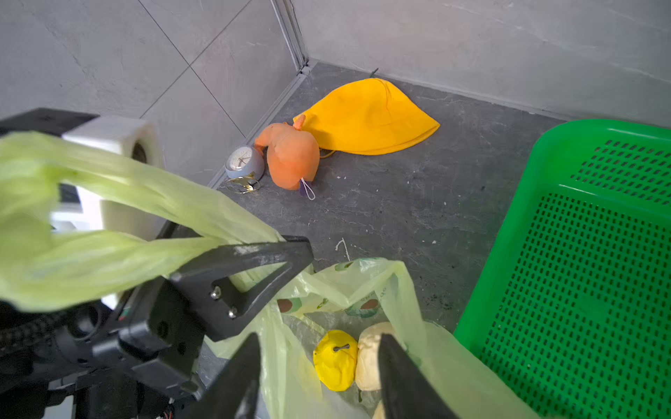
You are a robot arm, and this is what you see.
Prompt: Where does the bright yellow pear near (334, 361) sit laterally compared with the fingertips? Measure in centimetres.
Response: I need to move sideways to line up with the bright yellow pear near (334, 361), and the move is 1.1 centimetres to the right.

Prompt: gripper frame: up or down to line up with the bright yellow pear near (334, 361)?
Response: To aim directly at the bright yellow pear near (334, 361), the end effector must shift, in its own frame, down.

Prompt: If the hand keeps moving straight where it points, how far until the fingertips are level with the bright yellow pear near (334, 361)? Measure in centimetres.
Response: The bright yellow pear near (334, 361) lies ahead of the gripper tips, along the gripper axis, by 11.4 centimetres.

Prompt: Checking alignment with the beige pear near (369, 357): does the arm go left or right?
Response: With respect to the fingers, the beige pear near (369, 357) is located on the right.

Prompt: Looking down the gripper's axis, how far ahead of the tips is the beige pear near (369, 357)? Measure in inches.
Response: The beige pear near (369, 357) lies ahead of the gripper tips, along the gripper axis, by 4.4 inches.

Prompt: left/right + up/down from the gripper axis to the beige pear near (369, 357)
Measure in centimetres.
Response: The in-plane displacement from the gripper axis to the beige pear near (369, 357) amounts to 5.1 centimetres to the right and 18.0 centimetres down.

